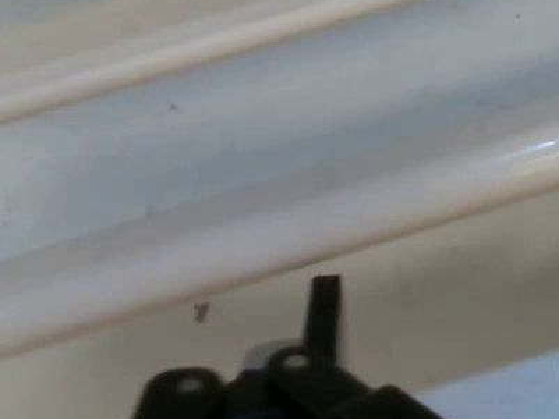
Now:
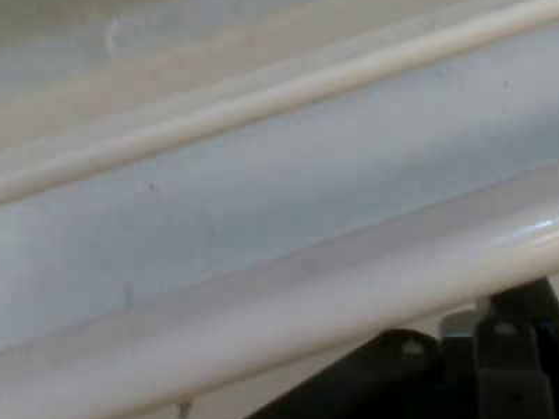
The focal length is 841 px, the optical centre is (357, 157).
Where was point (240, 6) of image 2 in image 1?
out of view
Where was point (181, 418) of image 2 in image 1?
[198, 319]
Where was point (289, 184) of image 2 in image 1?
[304, 107]
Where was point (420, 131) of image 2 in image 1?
[432, 59]
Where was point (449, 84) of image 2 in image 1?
[463, 14]
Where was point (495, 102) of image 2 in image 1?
[507, 32]
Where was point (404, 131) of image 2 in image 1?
[418, 59]
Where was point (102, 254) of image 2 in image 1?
[125, 168]
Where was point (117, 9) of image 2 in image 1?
out of view
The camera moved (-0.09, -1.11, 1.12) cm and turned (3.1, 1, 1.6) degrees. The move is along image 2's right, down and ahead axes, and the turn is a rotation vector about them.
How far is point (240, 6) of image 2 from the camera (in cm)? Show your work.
Same point in image 1: out of view, so can't triangulate
Estimated depth ≈ 34.2 cm
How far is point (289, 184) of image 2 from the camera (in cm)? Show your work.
Same point in image 1: (304, 107)
Lens distortion: small
Without the rotation = (304, 107) rotated by (-3.1, -1, -1.6) degrees = (289, 154)
Disparity in y = 154 − 184 = -30 px
Pixels from centre = 154 − 157 = -3 px
Depth = (focal length × move down − pixels from centre × move ahead) / disparity = (841 × (-1.11) − (-3) × 1.12) / (-30) = (-933.51 − (-3.36)) / (-30) = -930.15 / (-30) = 31.0 cm
